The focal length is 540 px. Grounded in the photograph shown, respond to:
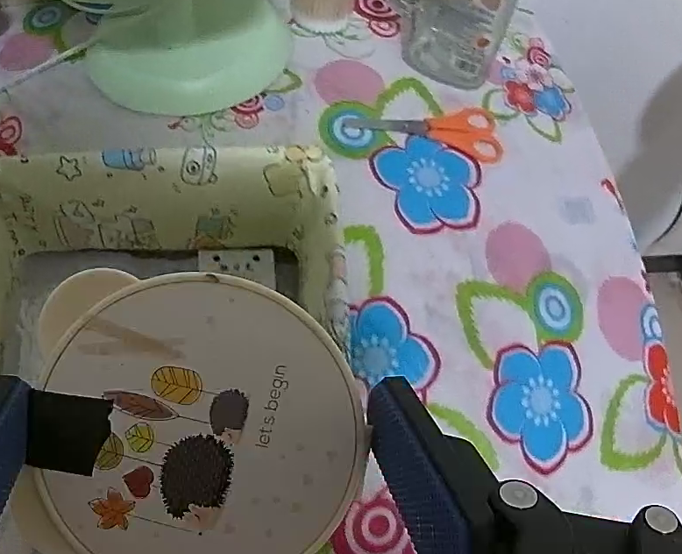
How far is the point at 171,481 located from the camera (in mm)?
106

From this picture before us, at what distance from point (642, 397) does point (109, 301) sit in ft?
1.188

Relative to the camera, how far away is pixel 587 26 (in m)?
0.559

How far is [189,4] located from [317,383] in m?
0.360

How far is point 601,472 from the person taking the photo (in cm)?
30.9

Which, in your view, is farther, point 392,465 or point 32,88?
point 32,88

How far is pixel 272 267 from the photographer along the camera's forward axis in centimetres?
30.5

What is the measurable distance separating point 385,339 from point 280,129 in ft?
0.567

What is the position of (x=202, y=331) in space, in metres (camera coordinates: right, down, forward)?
(-0.029, 0.012, 0.111)

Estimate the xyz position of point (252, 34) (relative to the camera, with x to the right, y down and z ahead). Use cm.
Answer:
(-6.4, -19.6, 40.3)

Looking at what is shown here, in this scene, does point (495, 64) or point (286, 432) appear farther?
point (495, 64)

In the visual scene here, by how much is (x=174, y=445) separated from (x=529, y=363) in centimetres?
27.7

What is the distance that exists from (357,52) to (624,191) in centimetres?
68.3

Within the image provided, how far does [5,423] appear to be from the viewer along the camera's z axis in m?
0.086

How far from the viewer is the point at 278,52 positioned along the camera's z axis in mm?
411

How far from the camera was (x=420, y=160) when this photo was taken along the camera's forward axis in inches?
15.47

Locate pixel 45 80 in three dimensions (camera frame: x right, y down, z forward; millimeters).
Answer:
(-242, -167, 382)

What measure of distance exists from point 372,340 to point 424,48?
24.0cm

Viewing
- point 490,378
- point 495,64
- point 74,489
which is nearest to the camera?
point 74,489

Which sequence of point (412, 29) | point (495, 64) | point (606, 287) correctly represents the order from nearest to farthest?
point (606, 287) < point (412, 29) < point (495, 64)

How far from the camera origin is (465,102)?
0.430 meters

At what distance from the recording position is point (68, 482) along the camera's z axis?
0.332 ft

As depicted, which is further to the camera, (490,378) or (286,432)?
(490,378)
